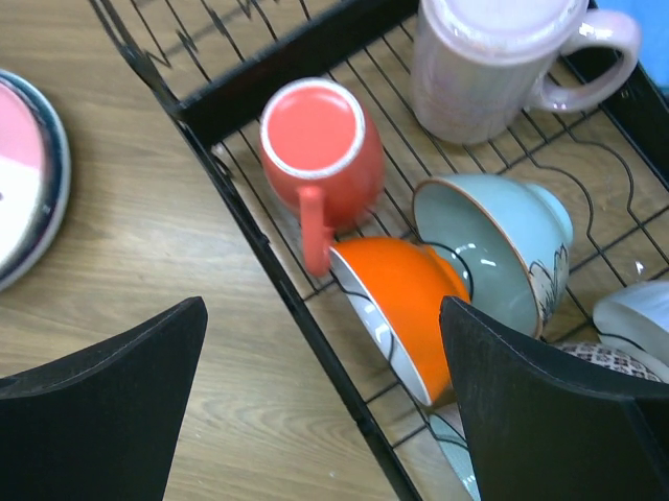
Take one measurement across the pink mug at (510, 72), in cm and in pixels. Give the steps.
Actual size ≈ 12.8 cm
Opposite edges: (412, 72), (631, 72)
Size in the image = 631 − 412 = 219 px
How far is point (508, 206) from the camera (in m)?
0.219
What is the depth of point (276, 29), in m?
0.373
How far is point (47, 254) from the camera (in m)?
0.370
